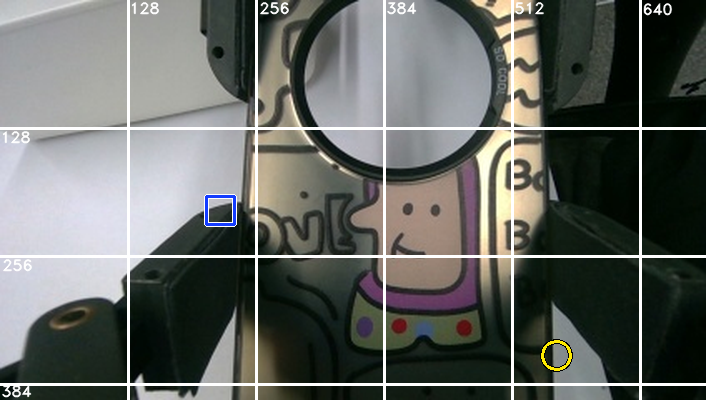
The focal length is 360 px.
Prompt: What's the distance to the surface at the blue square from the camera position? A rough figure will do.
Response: ~9 centimeters

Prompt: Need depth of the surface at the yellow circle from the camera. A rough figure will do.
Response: ~14 centimeters

